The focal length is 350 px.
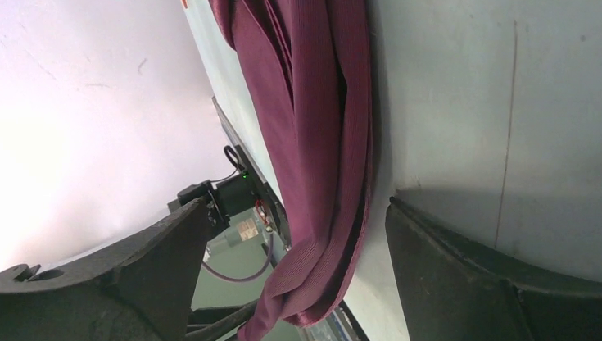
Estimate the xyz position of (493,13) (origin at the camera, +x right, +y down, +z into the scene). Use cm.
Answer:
(3.9, -3.2, 7.1)

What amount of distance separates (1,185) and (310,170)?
2.820 feet

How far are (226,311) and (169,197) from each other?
2.351ft

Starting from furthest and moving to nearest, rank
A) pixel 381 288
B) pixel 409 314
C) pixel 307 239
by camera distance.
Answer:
1. pixel 381 288
2. pixel 307 239
3. pixel 409 314

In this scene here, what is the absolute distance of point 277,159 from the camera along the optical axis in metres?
0.256

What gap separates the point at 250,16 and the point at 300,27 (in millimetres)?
102

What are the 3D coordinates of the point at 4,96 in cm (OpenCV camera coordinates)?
(-55.2, -13.8, 64.7)

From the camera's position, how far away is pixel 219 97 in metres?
0.666

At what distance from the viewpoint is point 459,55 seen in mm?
84

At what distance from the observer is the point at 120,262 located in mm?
81

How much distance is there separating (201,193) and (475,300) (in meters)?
0.532

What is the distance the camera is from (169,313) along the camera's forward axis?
0.104 m

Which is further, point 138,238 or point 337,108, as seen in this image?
point 337,108

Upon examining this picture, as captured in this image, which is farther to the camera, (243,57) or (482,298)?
(243,57)

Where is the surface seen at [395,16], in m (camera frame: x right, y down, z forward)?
(0.027, -0.044, 0.100)

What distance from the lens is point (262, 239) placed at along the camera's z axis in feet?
3.666

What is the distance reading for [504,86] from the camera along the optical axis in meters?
0.076

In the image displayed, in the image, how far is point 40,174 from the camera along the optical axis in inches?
29.35

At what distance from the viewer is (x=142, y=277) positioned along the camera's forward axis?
0.280 ft

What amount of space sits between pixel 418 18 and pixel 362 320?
0.272 m

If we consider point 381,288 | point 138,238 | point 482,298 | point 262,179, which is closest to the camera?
point 482,298

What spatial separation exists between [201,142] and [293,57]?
787 mm

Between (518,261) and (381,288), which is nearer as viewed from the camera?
(518,261)
